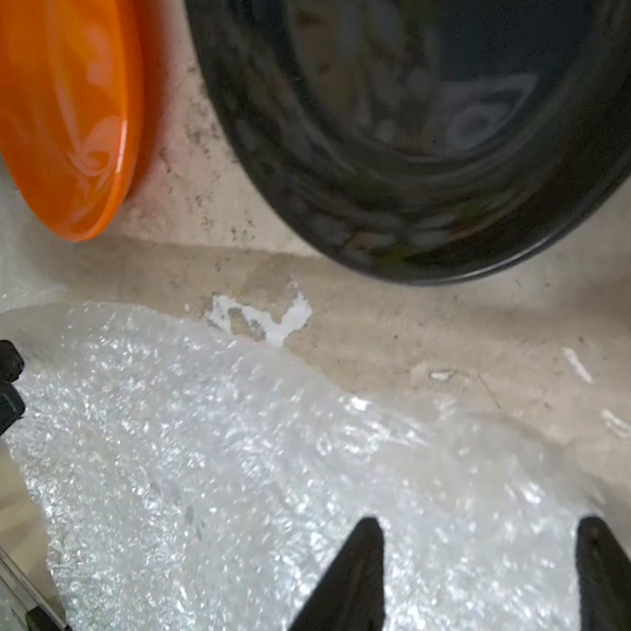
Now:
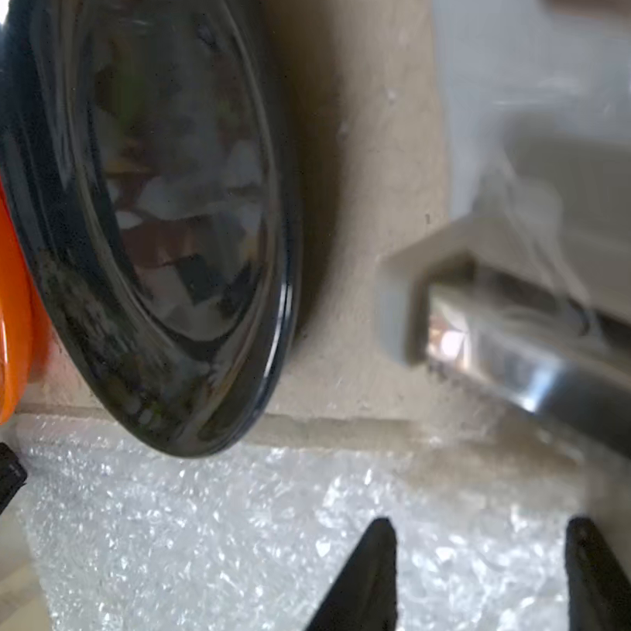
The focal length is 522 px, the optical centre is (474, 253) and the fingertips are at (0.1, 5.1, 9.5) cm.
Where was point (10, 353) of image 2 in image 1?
[128, 154]
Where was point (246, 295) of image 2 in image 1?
[552, 75]
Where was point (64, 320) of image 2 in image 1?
[236, 106]
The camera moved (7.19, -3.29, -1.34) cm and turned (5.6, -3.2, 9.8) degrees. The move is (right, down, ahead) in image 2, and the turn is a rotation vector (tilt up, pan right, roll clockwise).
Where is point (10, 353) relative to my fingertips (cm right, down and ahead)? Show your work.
Same point in image 1: (128, 154)
Lens distortion: small
Corrected for the turn = (128, 154) rotated by (-5.6, 3.2, -9.8) degrees = (164, 263)
Disparity in x = 164 - 10 = 154 px
Pixels from centre = 164 - 474 = -310 px
Depth = (focal length * move right - pixels from centre * move ahead) / disparity = (522 * 7.19 - (-310) * (-1.34)) / 154 = (3753.18 - 415.4) / 154 = 3337.78 / 154 = 21.7 cm
Right of the camera ~ -19.4 cm
Down from the camera ~ 3.9 cm
From the fingertips = (right, down, depth) - fingertips = (-19.4, 3.9, 21.7) - (0.1, 5.1, 9.5) = (-19.5, -1.2, 12.2) cm
Between the fingers? no
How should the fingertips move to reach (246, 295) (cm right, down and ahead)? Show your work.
Same point in image 1: (552, 75)
Lens distortion: small
Corrected for the turn = (552, 75) rotated by (-5.6, 3.2, -9.8) degrees = (553, 116)
Disparity in x = 553 - 246 = 307 px
Pixels from centre = 553 - 474 = 79 px
Depth = (focal length * move right - pixels from centre * move ahead) / disparity = (522 * 7.19 - 79 * (-1.34)) / 307 = (3753.18 - (-105.86)) / 307 = 3859.04 / 307 = 12.6 cm
Right of the camera = (x - centre x) * depth / focal length = (246 - 474) * 12.6 / 522 = -5.5 cm
Down from the camera = (y - centre y) * depth / focal length = (295 - 253) * 12.6 / 522 = 1.0 cm
From the fingertips = (right, down, depth) - fingertips = (-5.5, 1.0, 12.6) - (0.1, 5.1, 9.5) = (-5.6, -4.1, 3.1) cm
Between the fingers? no
